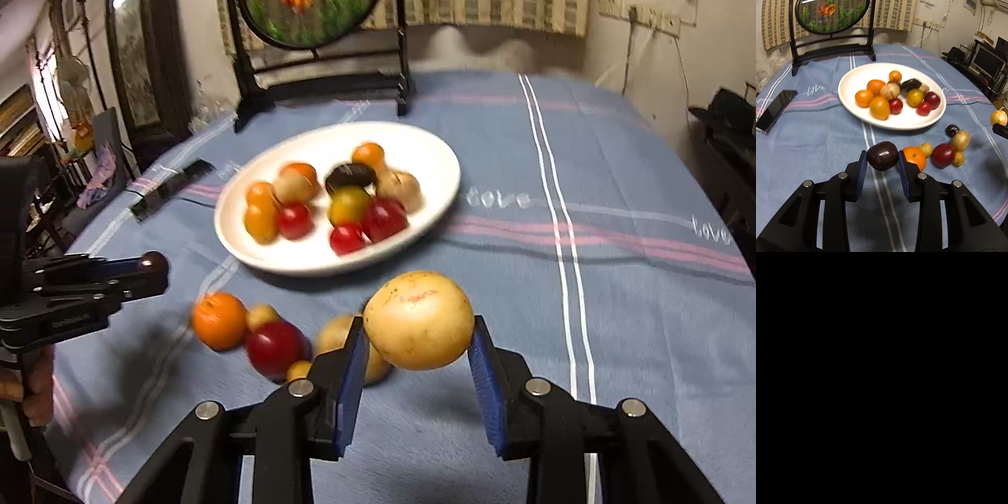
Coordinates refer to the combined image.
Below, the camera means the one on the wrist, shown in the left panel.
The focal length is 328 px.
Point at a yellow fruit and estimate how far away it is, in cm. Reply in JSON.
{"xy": [419, 320], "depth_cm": 10.0}
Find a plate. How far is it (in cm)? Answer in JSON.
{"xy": [436, 163], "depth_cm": 34.1}
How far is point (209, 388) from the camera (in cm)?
18.5
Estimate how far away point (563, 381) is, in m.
0.18
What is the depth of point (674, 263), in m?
0.23
